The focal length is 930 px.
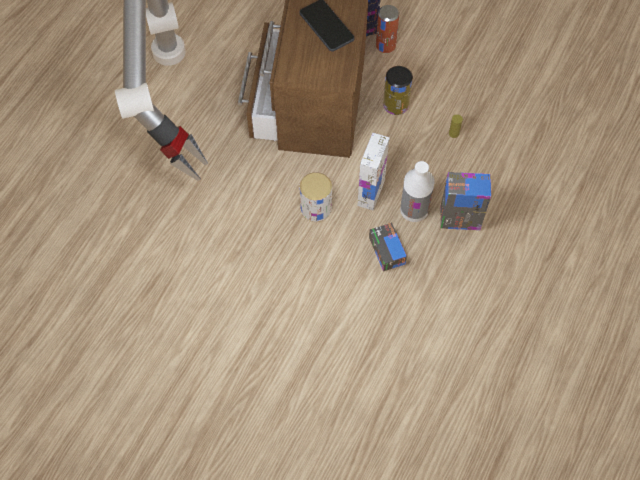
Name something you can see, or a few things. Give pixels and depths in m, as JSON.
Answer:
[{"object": "can", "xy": [387, 28], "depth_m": 2.353}, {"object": "box", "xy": [387, 247], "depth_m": 2.137}]

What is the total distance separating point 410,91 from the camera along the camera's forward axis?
7.529ft

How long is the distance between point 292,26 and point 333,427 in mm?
910

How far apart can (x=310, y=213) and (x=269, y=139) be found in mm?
248

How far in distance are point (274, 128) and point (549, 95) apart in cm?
71.3

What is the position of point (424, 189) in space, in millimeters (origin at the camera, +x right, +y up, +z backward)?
(234, 113, -2091)

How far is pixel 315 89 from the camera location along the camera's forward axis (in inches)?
81.39

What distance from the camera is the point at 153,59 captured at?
243.8 cm

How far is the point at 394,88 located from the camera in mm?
2256

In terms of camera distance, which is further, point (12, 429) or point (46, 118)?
point (46, 118)

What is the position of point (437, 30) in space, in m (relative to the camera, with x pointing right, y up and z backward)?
(0.312, 0.557, -2.480)

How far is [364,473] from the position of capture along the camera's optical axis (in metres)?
1.941

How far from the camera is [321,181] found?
84.18 inches

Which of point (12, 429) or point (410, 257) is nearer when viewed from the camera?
point (12, 429)

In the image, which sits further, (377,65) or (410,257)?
(377,65)

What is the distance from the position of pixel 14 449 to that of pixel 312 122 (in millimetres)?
975

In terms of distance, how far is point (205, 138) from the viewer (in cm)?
232.4

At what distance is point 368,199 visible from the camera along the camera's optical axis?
7.184 feet
